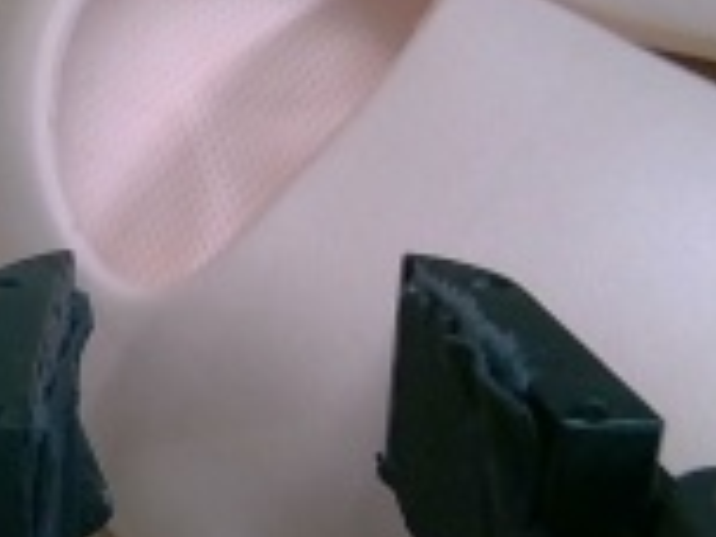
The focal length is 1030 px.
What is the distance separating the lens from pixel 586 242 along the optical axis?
0.435 feet

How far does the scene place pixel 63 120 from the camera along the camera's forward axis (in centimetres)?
15.3

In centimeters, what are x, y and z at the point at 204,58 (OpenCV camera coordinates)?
(-2.7, -3.7, 17.9)

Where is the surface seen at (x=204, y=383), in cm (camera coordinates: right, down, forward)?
(-2.0, 1.5, 13.5)

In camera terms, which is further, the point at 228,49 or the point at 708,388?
the point at 228,49

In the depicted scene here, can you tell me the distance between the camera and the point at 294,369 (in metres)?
0.131

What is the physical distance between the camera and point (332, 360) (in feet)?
0.426

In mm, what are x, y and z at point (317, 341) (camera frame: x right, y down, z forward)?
(-5, 9, 132)

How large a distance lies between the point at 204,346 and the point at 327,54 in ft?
0.245

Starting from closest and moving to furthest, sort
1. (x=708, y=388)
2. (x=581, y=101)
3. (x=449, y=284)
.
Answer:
(x=449, y=284), (x=708, y=388), (x=581, y=101)

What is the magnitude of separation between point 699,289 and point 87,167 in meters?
0.089

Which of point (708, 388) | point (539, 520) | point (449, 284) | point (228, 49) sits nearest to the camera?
point (539, 520)

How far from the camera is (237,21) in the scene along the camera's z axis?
0.601ft

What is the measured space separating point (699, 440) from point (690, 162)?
0.039 m

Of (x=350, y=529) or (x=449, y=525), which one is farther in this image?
(x=350, y=529)

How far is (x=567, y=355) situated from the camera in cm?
8.9

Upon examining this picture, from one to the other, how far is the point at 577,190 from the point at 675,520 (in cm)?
6.9

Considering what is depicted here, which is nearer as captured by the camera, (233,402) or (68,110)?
(233,402)

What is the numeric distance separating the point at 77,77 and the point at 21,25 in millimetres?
12

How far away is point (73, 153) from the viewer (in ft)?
0.516

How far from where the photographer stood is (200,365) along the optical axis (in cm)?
13.5

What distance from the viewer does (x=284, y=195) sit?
5.51 inches
